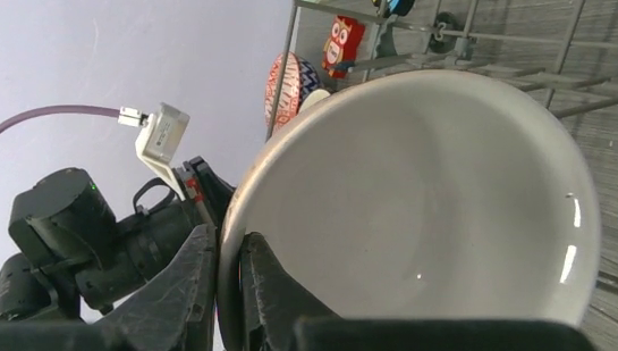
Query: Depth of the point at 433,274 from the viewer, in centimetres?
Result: 19.5 cm
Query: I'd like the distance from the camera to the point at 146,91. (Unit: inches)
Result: 30.2 in
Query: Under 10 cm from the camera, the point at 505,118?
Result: no
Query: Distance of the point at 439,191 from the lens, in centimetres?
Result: 18.8 cm
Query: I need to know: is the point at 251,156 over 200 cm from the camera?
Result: no
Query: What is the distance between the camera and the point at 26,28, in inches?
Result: 26.2 in
